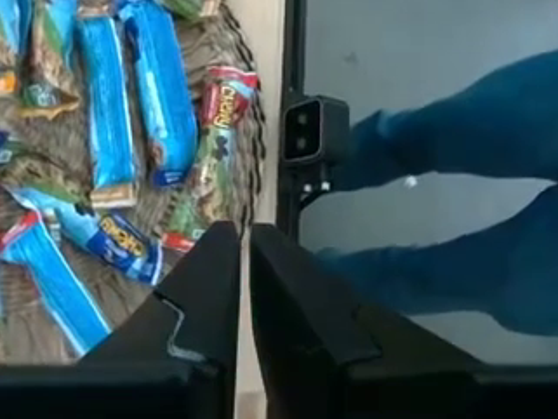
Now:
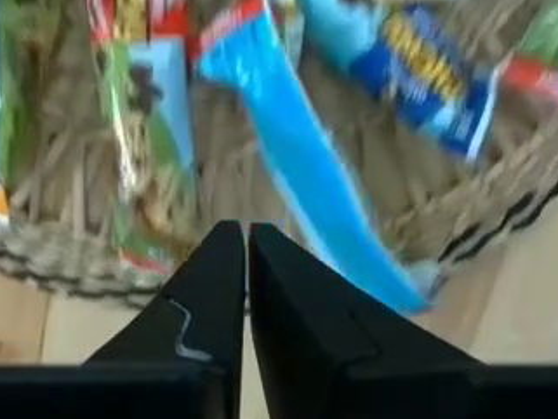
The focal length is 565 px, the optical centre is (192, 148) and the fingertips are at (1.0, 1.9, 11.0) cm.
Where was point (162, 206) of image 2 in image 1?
out of view
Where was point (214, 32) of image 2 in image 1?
[10, 235]
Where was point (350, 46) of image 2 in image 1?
[85, 234]
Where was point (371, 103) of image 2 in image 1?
[101, 264]
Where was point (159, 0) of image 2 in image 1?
out of view
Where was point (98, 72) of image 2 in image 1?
out of view
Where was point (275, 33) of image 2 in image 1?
[46, 232]
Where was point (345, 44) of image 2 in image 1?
[82, 234]
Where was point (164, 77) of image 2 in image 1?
out of view
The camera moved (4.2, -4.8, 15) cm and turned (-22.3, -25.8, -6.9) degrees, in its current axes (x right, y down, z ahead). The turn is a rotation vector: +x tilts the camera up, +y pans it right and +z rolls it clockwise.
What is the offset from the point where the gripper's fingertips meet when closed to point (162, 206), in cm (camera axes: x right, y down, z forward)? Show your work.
In image 1: out of view, so can't triangulate
Depth ≈ 18.6 cm
Right of the camera = (x - centre x) × depth / focal length = (162 - 192) × 18.6 / 565 = -1.0 cm
Down from the camera = (y - centre y) × depth / focal length = (206 - 148) × 18.6 / 565 = 1.9 cm
From the fingertips = (right, down, depth) - fingertips = (-1.0, 1.9, 18.6) - (1.0, 1.9, 11.0) = (-2.0, 0.0, 7.6) cm
Between the fingers? no
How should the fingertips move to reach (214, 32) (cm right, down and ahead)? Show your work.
In image 1: (10, 235)
Lens distortion: small
Corrected for the turn = (10, 235) rotated by (22.3, 25.8, 6.9) degrees = (277, 3)
Disparity in x = 277 - 214 = 63 px
Pixels from centre = 277 - 192 = 85 px
Depth = (focal length × move right - pixels from centre × move ahead) / disparity = (565 × 4.2 - 85 × 15) / 63 = (2373 - 1275) / 63 = 1098 / 63 = 17.4 cm
Right of the camera = (x - centre x) × depth / focal length = (214 - 192) × 17.4 / 565 = 0.7 cm
Down from the camera = (y - centre y) × depth / focal length = (32 - 148) × 17.4 / 565 = -3.6 cm
From the fingertips = (right, down, depth) - fingertips = (0.7, -3.6, 17.4) - (1.0, 1.9, 11.0) = (-0.3, -5.5, 6.4) cm
Between the fingers? no
